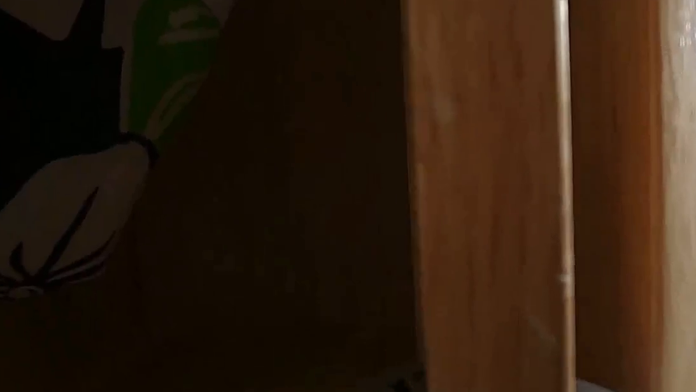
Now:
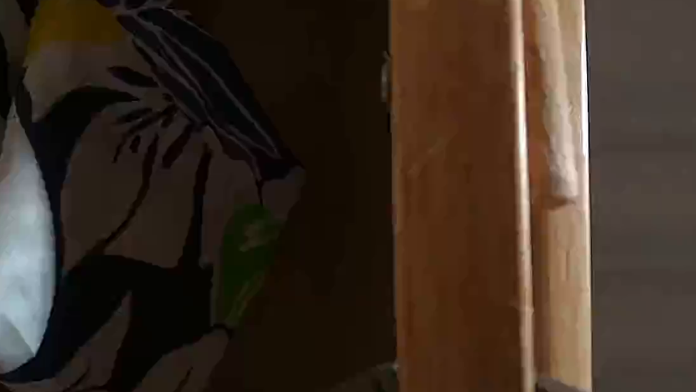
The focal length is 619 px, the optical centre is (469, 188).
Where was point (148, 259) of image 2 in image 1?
[22, 16]
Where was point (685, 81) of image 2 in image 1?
out of view
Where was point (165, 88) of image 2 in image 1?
out of view
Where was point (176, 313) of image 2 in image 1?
[66, 106]
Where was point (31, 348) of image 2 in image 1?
out of view
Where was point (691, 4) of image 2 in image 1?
out of view
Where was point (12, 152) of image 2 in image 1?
out of view
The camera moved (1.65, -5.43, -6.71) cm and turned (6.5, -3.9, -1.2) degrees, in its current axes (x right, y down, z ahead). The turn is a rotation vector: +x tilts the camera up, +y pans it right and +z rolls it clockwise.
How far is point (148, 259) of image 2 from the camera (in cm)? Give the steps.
Same point in image 1: (22, 16)
Lens distortion: too large to triangulate
Depth by eye ≈ 21.9 cm
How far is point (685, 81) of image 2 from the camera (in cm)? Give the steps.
Same point in image 1: out of view, so can't triangulate
Depth by eye ≈ 104.9 cm
